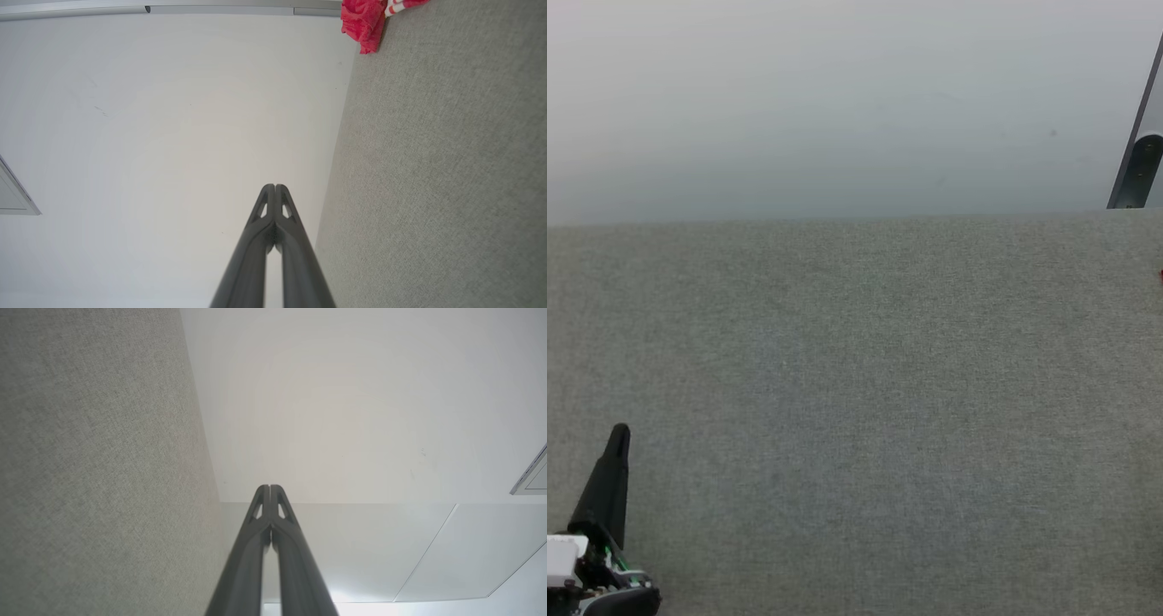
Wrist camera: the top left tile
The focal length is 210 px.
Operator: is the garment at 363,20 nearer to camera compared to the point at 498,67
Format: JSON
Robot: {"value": false}
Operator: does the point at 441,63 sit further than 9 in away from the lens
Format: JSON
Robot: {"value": false}
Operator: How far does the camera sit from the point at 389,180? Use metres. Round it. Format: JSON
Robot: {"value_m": 0.21}
